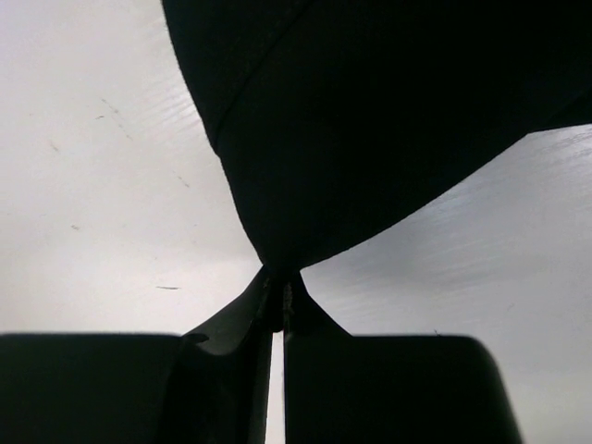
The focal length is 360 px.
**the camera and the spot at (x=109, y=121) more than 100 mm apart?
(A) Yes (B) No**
(A) Yes

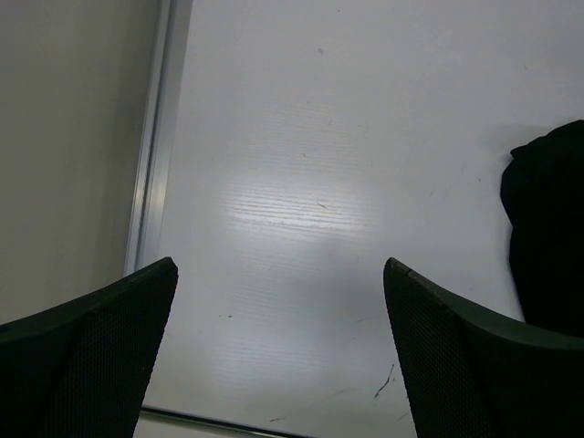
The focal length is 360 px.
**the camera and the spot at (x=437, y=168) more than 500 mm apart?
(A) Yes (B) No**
(B) No

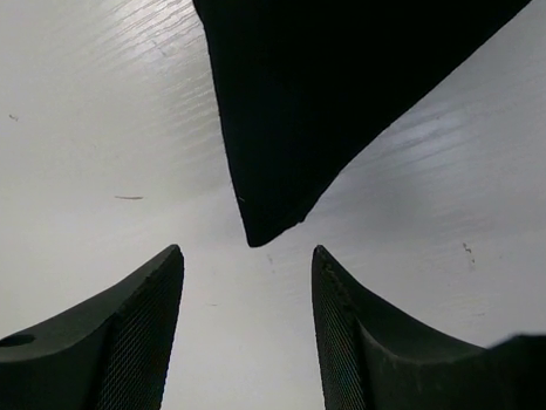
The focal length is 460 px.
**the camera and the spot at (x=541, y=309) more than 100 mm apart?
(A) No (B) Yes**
(B) Yes

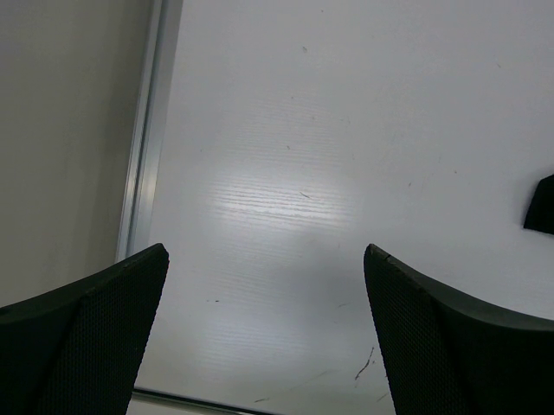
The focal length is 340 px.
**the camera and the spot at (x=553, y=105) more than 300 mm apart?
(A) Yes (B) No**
(A) Yes

